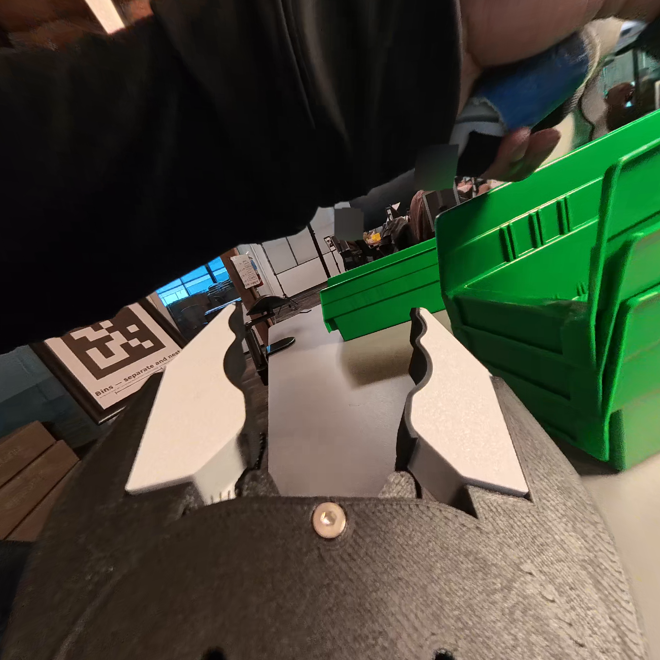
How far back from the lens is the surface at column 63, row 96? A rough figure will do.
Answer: Looks like 0.10 meters.
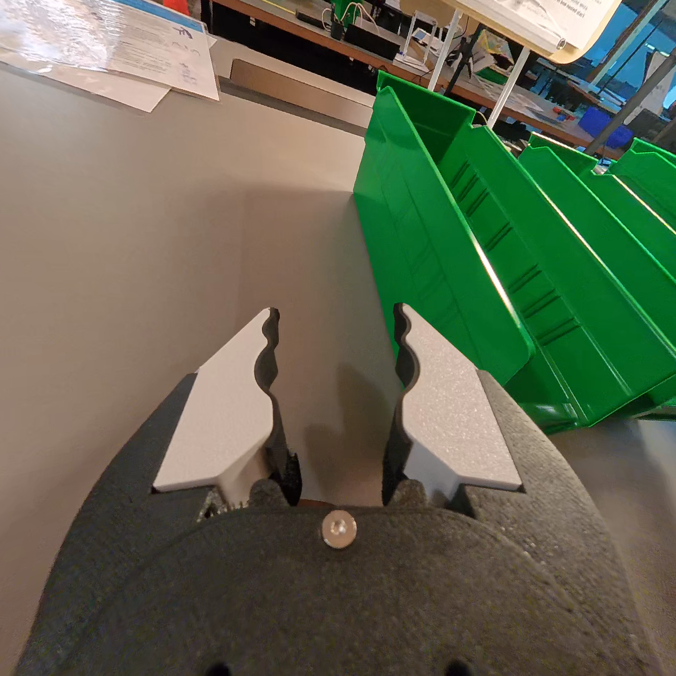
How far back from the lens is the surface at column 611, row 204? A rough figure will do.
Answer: Looks like 0.32 meters.
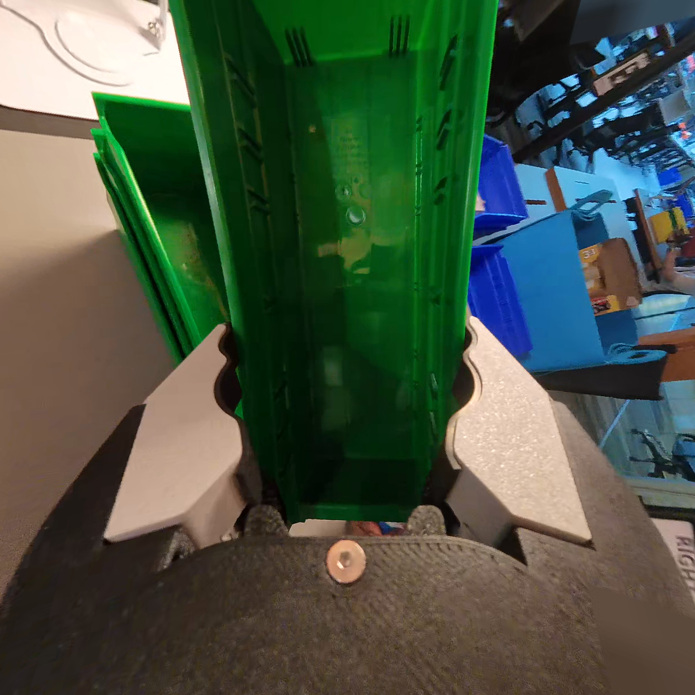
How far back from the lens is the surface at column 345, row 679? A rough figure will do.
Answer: Looks like 0.04 meters.
